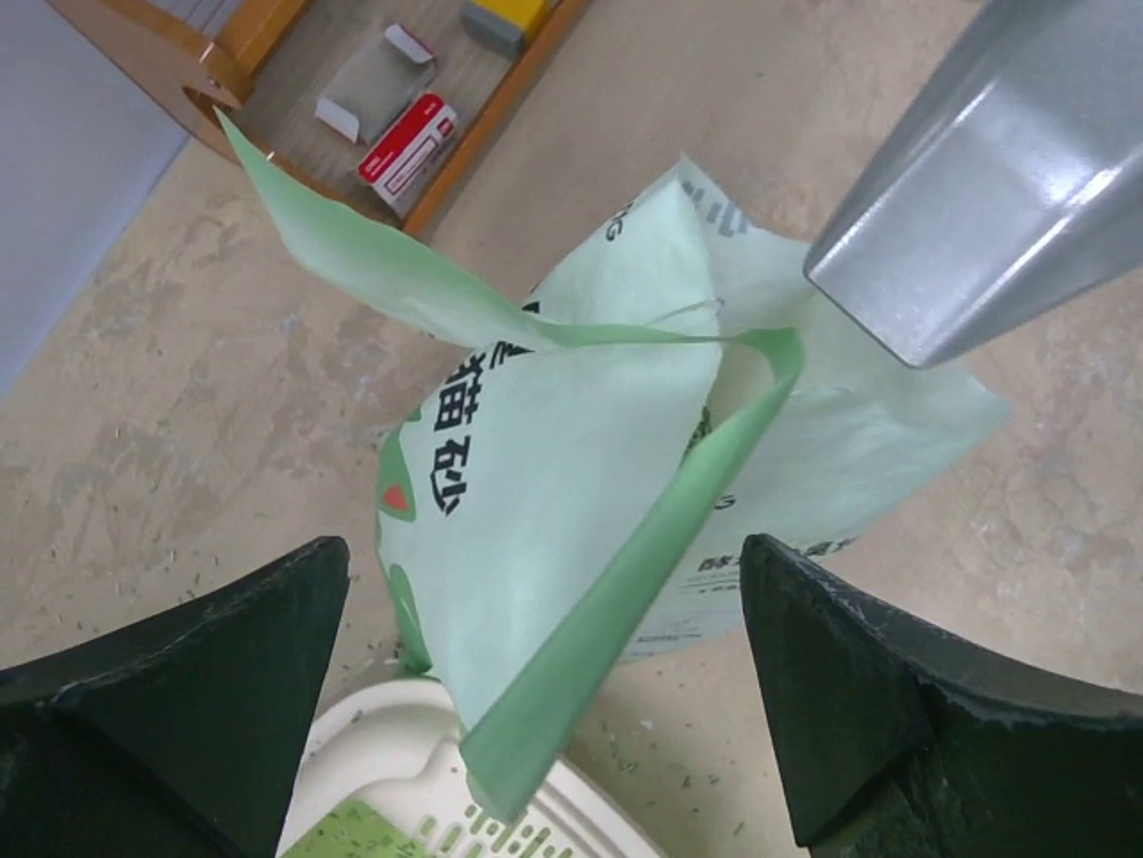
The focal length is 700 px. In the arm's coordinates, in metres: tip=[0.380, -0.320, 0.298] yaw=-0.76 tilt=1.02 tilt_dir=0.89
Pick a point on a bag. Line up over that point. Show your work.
Bag: pixel (629, 424)
Where the gripper would land: (570, 555)
Error right in the image ≈ 0.018 m
Error up in the image ≈ 0.036 m
Image right, in the arm's axes = (cos(yaw), sin(yaw)) = (cos(-0.76), sin(-0.76)) = (0.725, -0.689)
Image up, in the arm's axes = (-sin(yaw), cos(yaw)) = (0.689, 0.725)
Move = error right × image right + error up × image up = 0.018 × (0.725, -0.689) + 0.036 × (0.689, 0.725) = (0.038, 0.014) m
Goal = tip + move = (0.380, -0.320) + (0.038, 0.014) = (0.418, -0.306) m
Distance to move = √(0.038² + 0.014²) = 0.040 m
Lined up before moving (within 0.02 m)? 0.040 ≥ 0.02, so no
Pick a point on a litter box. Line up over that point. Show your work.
Litter box: pixel (379, 790)
Where the gripper would land: (570, 555)
Error right in the image ≈ -0.105 m
Error up in the image ≈ -0.107 m
Image right, in the arm's axes = (cos(yaw), sin(yaw)) = (cos(-0.76), sin(-0.76)) = (0.725, -0.689)
Image up, in the arm's axes = (-sin(yaw), cos(yaw)) = (0.689, 0.725)
Move = error right × image right + error up × image up = -0.105 × (0.725, -0.689) + (-0.107) × (0.689, 0.725) = (-0.150, -0.005) m
Goal = tip + move = (0.380, -0.320) + (-0.150, -0.005) = (0.230, -0.325) m
Distance to move = √((-0.150)² + (-0.005)²) = 0.150 m
Lined up before moving (within 0.02 m)? 0.150 ≥ 0.02, so no
